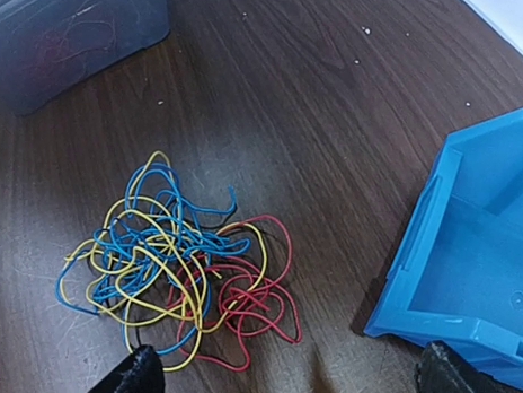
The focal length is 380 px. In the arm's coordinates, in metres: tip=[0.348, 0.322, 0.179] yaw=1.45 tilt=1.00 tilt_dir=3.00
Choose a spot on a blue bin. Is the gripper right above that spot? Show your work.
Blue bin: at (517, 268)
Where the gripper would land: (284, 380)
Offset right in the image: about 0.192 m
Offset up in the image: about 0.069 m
Image right, in the arm's axes = (cos(yaw), sin(yaw)) = (cos(1.45), sin(1.45)) = (0.121, 0.993)
Image up, in the arm's axes = (-sin(yaw), cos(yaw)) = (-0.993, 0.121)
Move = offset right * image right + offset up * image up = 0.192 * (0.121, 0.993) + 0.069 * (-0.993, 0.121) = (-0.045, 0.199) m
Target = tip + move = (0.348, 0.322) + (-0.045, 0.199) = (0.303, 0.521) m
Length of the move = sqrt((-0.045)^2 + 0.199^2) = 0.204 m
Lined up (within 0.02 m)? 0.204 >= 0.02, so no
